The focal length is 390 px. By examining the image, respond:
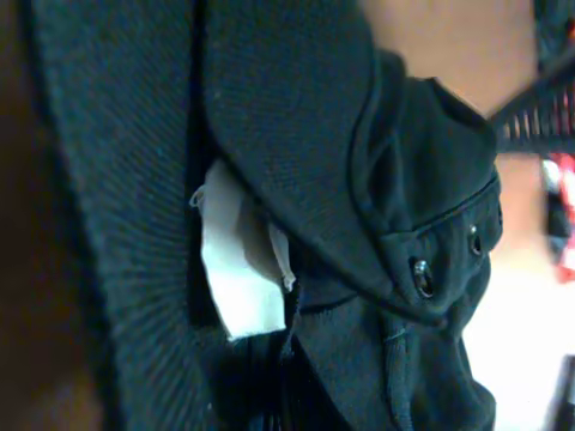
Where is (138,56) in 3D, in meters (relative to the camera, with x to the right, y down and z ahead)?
(-0.032, -0.034, 0.082)

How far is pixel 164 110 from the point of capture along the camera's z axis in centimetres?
8.7

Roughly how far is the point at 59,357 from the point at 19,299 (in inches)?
0.69

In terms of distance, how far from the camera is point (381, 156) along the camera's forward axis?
5.65 inches

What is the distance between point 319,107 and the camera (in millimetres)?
115

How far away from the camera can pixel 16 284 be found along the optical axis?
0.086 m

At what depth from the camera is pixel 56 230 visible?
9.3 cm

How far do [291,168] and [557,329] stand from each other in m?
0.581

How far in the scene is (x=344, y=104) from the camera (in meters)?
0.123

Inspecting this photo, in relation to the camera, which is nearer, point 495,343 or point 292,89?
point 292,89

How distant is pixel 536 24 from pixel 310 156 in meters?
0.532

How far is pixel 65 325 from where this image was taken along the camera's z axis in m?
0.094

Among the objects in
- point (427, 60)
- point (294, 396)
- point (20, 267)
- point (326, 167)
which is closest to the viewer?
point (294, 396)

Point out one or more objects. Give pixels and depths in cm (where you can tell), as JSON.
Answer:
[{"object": "black cloth", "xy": [333, 143], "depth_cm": 12.1}, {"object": "white label", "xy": [236, 269]}]

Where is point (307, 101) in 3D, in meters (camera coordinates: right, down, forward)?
(0.005, -0.032, 0.111)

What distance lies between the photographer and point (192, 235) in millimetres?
97

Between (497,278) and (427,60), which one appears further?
(497,278)

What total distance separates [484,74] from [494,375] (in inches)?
10.15
